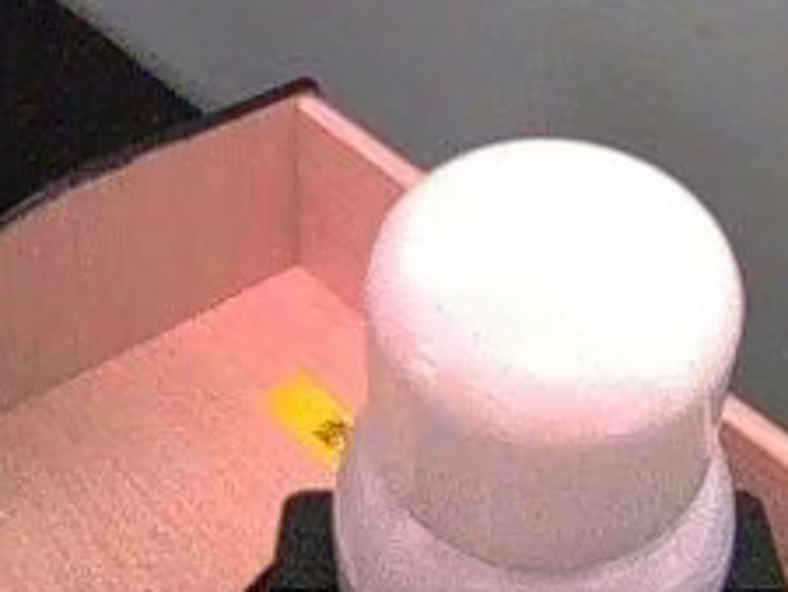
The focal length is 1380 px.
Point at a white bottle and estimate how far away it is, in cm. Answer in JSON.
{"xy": [530, 502], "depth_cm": 11.8}
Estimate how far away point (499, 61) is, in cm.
43.4
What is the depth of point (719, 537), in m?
0.14
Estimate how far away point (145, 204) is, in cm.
32.4
